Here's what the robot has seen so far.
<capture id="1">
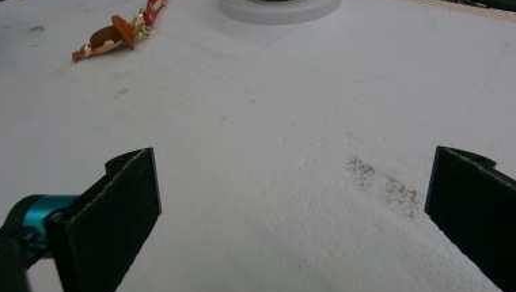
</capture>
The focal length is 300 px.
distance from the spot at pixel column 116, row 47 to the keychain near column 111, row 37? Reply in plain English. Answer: distance from the spot at pixel column 116, row 47 to the keychain near column 111, row 37 is roughly 26 millimeters
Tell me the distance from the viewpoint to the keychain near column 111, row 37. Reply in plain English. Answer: The image puts the keychain near column 111, row 37 at a depth of 320 millimeters.
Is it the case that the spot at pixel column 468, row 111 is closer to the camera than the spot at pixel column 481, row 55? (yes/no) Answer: yes
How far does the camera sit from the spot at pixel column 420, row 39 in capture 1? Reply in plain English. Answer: The image puts the spot at pixel column 420, row 39 in capture 1 at a depth of 308 millimeters.
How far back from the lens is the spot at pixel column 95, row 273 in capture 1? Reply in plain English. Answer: By my estimate, the spot at pixel column 95, row 273 in capture 1 is 62 millimeters from the camera.
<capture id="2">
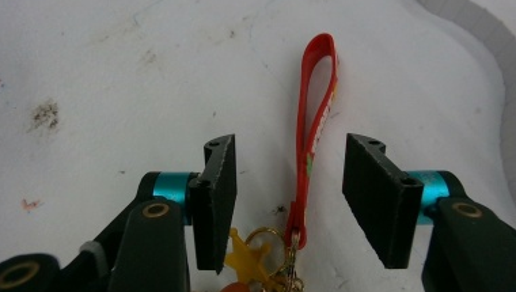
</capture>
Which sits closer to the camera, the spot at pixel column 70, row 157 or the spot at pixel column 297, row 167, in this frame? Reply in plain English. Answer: Comparing the spot at pixel column 70, row 157 with the spot at pixel column 297, row 167, the nearer to the camera is the spot at pixel column 297, row 167.
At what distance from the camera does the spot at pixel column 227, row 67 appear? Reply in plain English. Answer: The camera sees the spot at pixel column 227, row 67 at a depth of 178 millimeters.
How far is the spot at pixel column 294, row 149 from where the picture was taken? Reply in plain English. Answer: In this image, the depth of the spot at pixel column 294, row 149 is roughly 151 millimeters.
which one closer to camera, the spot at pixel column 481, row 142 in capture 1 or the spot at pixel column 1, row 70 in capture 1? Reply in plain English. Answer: Comparing the spot at pixel column 481, row 142 in capture 1 and the spot at pixel column 1, row 70 in capture 1, the smaller distance from the camera belongs to the spot at pixel column 481, row 142 in capture 1.
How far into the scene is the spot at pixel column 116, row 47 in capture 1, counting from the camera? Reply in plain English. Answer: The depth of the spot at pixel column 116, row 47 in capture 1 is 345 millimeters.
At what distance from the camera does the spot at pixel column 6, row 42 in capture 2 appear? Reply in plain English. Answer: The camera is separated from the spot at pixel column 6, row 42 in capture 2 by 215 millimeters.
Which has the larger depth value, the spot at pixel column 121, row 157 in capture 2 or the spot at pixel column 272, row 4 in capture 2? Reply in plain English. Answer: Between the spot at pixel column 121, row 157 in capture 2 and the spot at pixel column 272, row 4 in capture 2, the one lying at greater depth is the spot at pixel column 272, row 4 in capture 2.
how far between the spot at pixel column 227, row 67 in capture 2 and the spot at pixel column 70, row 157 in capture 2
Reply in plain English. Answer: A string stretched from the spot at pixel column 227, row 67 in capture 2 to the spot at pixel column 70, row 157 in capture 2 would measure 105 millimeters.
